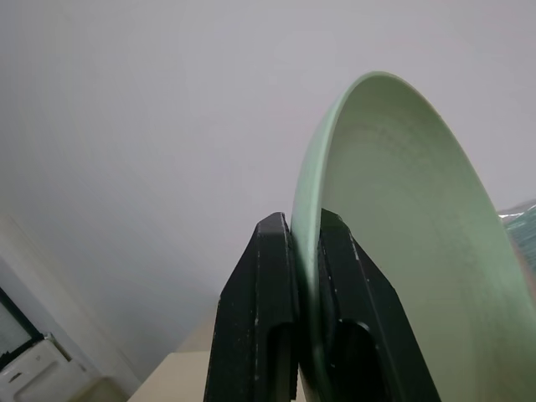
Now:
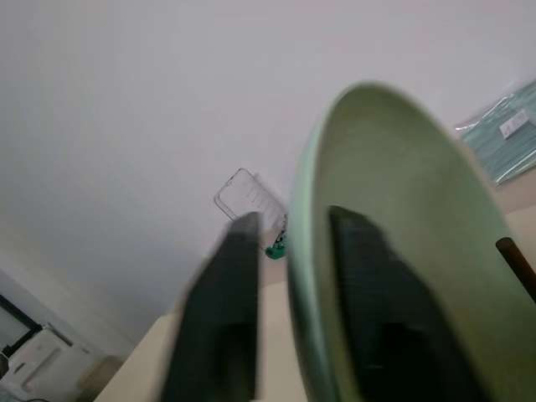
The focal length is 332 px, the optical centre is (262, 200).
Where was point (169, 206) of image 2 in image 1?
[195, 241]
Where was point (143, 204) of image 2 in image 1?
[169, 235]
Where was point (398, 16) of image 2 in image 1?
[452, 104]
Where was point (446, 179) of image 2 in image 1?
[523, 315]
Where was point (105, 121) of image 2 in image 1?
[146, 152]
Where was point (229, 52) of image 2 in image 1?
[280, 110]
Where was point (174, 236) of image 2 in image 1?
[194, 270]
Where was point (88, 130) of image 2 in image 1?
[128, 158]
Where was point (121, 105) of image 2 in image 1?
[164, 141]
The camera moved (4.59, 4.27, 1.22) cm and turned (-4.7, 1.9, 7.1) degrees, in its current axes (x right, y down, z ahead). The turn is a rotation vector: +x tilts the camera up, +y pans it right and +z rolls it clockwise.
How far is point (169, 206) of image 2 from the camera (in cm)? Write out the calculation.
In image 1: (195, 241)
Lens distortion: small
Corrected for the turn = (195, 241) rotated by (4.7, -1.9, -7.1) degrees = (188, 222)
Disparity in x = 188 − 169 = 19 px
Pixels from centre = 188 − 262 = -74 px
Depth = (focal length × move right − pixels from centre × move ahead) ÷ disparity = (332 × 4.59 − (-74) × 1.22) ÷ 19 = (1523.88 − (-90.28)) ÷ 19 = 1614.16 ÷ 19 = 85.0 cm
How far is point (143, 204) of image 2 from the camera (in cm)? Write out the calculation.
In image 1: (169, 235)
Lens distortion: small
Corrected for the turn = (169, 235) rotated by (4.7, -1.9, -7.1) degrees = (161, 220)
Disparity in x = 161 − 143 = 18 px
Pixels from centre = 161 − 262 = -101 px
Depth = (focal length × move right − pixels from centre × move ahead) ÷ disparity = (332 × 4.59 − (-101) × 1.22) ÷ 18 = (1523.88 − (-123.22)) ÷ 18 = 1647.1 ÷ 18 = 91.5 cm
